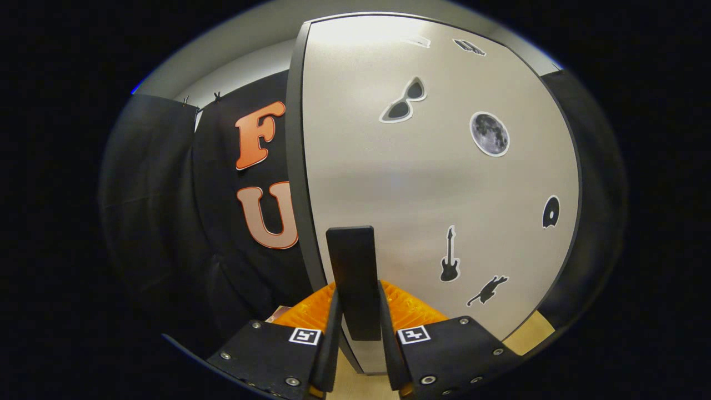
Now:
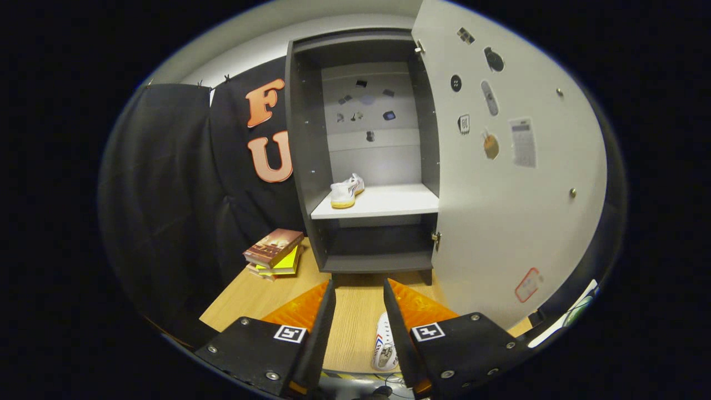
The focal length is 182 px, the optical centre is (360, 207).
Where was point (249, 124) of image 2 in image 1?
[238, 165]
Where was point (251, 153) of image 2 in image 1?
[242, 207]
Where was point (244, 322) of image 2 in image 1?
on the gripper
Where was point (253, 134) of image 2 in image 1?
[243, 180]
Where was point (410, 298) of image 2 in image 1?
on the gripper
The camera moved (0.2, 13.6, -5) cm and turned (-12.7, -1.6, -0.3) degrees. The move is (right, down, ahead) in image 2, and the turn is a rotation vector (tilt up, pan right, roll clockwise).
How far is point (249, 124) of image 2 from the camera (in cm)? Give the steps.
Same point in image 1: (238, 165)
Lens distortion: too large to triangulate
Depth by eye ≈ 76.9 cm
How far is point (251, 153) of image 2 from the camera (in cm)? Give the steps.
Same point in image 1: (242, 207)
Lens distortion: too large to triangulate
Depth by eye ≈ 82.2 cm
